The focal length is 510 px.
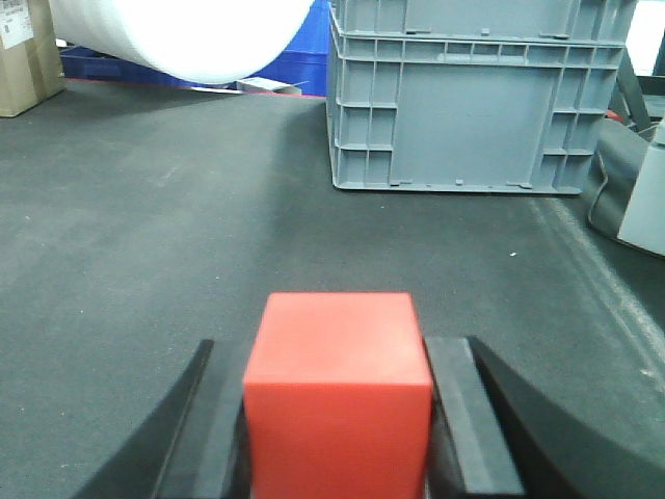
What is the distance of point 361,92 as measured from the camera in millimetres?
734

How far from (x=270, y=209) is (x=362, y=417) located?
2.170 ft

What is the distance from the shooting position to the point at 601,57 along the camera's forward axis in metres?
0.72

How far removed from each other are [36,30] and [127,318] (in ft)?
2.95

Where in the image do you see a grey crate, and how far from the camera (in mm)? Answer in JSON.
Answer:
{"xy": [457, 104], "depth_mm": 747}

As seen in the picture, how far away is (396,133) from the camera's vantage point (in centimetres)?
76.2

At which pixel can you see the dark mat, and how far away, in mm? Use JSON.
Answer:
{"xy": [135, 239], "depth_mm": 649}

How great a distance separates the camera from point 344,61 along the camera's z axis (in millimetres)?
700

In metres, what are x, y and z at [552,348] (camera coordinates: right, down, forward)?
(0.210, 0.111, 0.495)

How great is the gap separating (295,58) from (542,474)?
1606mm

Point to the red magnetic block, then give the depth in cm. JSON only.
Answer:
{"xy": [338, 390], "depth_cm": 8.8}

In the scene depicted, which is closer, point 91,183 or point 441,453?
point 441,453

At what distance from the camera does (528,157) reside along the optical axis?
0.78m

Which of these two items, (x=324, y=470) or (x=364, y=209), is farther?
(x=364, y=209)

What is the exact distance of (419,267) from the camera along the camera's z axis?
61.8cm

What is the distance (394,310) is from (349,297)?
11 mm

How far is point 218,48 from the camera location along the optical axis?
1217 mm

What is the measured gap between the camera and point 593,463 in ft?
0.22

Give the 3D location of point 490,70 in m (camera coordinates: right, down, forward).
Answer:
(0.223, -0.228, 0.727)

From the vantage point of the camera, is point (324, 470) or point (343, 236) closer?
point (324, 470)
